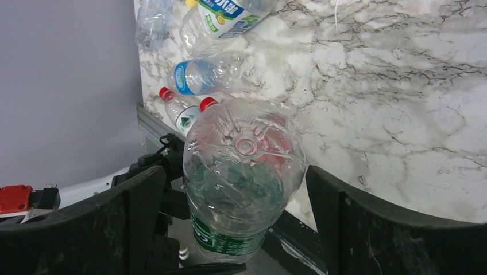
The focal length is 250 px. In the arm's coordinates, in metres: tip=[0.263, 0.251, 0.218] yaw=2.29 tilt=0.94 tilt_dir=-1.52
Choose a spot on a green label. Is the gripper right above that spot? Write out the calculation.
Green label: at (222, 243)
Going straight down, the gripper lands at: (233, 169)
Gap right in the picture: about -0.002 m
Gap up in the picture: about -0.051 m
Picture right, in the arm's axes = (cos(yaw), sin(yaw)) = (cos(2.29), sin(2.29)) = (-0.659, 0.752)
Picture up, in the arm's axes = (-sin(yaw), cos(yaw)) = (-0.752, -0.659)
Move = gap right * picture right + gap up * picture up = -0.002 * (-0.659, 0.752) + (-0.051) * (-0.752, -0.659) = (0.040, 0.032) m
Goal = tip + move = (0.263, 0.251) + (0.040, 0.032) = (0.303, 0.283) m
Distance to move = sqrt(0.040^2 + 0.032^2) = 0.051 m
Lined up (within 0.02 m)? 0.051 >= 0.02, so no
